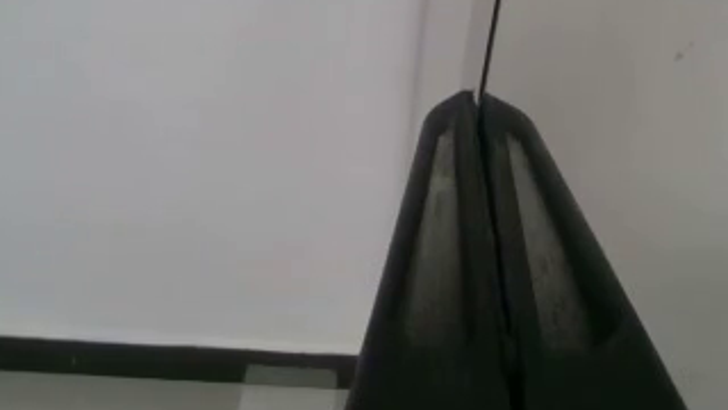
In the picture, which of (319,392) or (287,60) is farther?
(319,392)

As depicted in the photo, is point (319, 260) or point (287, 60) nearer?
point (287, 60)

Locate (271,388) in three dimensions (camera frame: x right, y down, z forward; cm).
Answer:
(-10.6, 21.1, 88.5)

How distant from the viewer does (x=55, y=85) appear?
620 millimetres

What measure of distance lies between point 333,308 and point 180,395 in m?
0.218

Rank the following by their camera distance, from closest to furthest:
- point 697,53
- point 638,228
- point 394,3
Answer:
1. point 697,53
2. point 638,228
3. point 394,3

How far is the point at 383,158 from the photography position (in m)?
0.651

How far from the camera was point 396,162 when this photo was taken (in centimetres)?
65.0

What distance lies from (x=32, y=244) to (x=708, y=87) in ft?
2.159

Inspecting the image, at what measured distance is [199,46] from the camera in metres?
0.588

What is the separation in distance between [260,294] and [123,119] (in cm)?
24.5

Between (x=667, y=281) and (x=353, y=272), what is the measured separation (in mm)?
419

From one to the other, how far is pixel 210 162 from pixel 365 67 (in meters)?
0.173

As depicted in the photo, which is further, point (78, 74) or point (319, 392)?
point (319, 392)

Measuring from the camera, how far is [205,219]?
0.717 metres

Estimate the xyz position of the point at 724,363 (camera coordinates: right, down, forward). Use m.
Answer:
(0.213, 0.094, 0.430)

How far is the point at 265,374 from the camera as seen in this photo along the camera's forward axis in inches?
34.47

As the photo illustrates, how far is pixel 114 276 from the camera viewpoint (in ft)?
2.554

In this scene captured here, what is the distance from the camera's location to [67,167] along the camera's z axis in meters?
0.679

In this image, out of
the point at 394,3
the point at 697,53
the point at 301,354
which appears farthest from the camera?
the point at 301,354

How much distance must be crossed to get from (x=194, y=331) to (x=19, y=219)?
219 millimetres

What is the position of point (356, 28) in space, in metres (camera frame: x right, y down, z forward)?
(-0.006, -0.137, 0.567)

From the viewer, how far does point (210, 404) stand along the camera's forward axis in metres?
0.870
